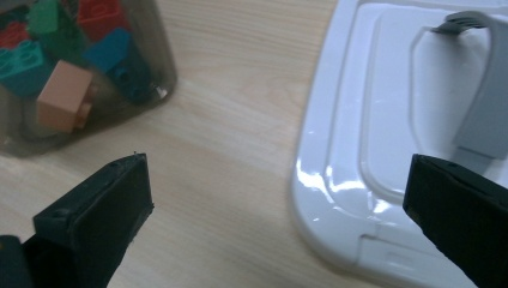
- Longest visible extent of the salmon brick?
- I'd say 4.8 cm.
